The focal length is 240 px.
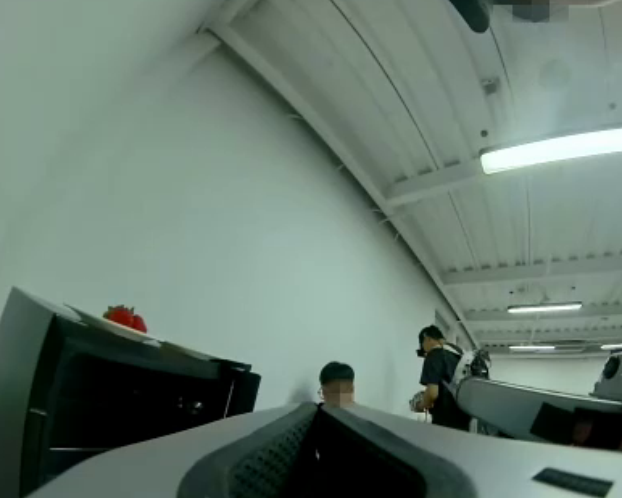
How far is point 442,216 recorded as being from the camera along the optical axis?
2.363 m

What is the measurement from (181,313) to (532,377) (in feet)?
19.640

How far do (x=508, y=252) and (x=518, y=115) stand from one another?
176.6 centimetres

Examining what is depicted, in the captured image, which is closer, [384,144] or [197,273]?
[197,273]

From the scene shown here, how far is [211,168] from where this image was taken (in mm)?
1221

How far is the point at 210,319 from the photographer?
1066 mm

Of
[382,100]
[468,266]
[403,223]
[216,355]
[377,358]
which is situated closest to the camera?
[216,355]

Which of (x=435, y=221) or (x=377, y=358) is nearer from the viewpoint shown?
(x=377, y=358)

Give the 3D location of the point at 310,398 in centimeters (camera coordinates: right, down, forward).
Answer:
(-0.8, 94.2, 135.5)

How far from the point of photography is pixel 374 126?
1781 mm

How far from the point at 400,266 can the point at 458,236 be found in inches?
31.37

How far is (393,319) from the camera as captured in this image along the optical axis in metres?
2.240

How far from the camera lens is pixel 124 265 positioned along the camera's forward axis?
33.64 inches

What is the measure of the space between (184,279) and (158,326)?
9.25 inches

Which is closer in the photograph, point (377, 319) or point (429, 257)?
point (377, 319)

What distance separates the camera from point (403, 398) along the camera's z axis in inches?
85.70

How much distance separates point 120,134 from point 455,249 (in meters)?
3.199

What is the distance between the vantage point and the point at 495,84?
3.998ft

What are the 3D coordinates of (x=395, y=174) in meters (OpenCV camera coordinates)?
(0.751, -0.678, 2.112)

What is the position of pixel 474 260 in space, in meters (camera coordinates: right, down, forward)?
(2.088, 0.096, 2.769)

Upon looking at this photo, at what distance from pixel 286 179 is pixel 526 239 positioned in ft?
8.598

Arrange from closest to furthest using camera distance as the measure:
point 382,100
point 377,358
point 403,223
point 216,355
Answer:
point 216,355, point 382,100, point 377,358, point 403,223

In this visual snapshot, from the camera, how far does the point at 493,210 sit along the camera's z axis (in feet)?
6.808
